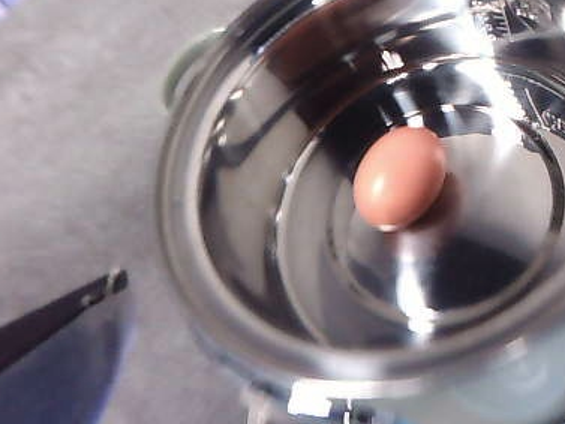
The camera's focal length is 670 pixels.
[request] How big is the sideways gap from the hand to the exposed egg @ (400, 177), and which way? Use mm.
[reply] That's 15 mm to the right.
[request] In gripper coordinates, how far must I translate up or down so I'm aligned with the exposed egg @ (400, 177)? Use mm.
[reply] It's 57 mm down.
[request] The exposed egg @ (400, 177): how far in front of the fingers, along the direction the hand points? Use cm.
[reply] Estimated 19.3 cm.
